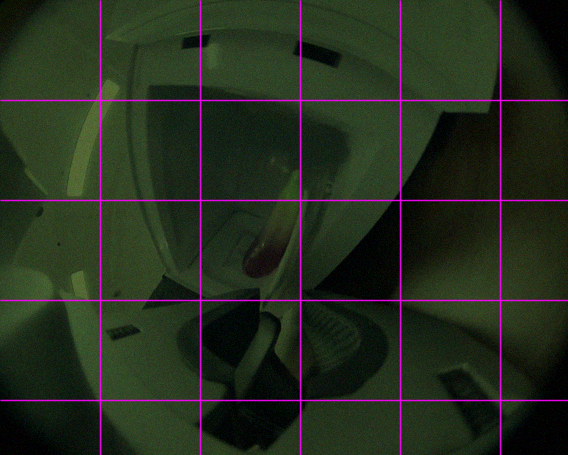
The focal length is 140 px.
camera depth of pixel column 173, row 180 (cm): 13.8
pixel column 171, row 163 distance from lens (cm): 12.7
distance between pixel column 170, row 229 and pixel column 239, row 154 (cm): 19.8
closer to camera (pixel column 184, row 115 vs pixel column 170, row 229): pixel column 184, row 115
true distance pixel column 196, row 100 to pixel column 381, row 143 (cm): 19.3
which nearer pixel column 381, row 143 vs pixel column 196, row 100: pixel column 381, row 143
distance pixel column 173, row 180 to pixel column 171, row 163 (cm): 2.1
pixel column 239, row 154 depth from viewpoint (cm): 26.7
